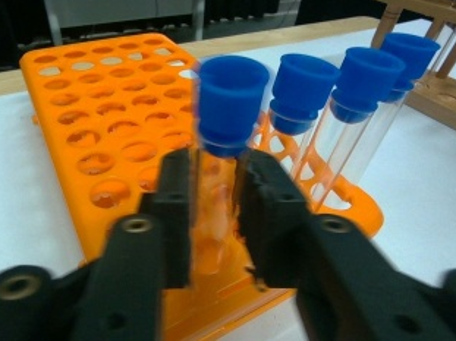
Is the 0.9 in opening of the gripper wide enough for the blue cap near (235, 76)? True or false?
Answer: True
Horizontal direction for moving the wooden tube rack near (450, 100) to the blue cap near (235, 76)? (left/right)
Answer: Left
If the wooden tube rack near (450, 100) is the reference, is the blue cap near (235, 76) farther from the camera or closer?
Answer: Closer
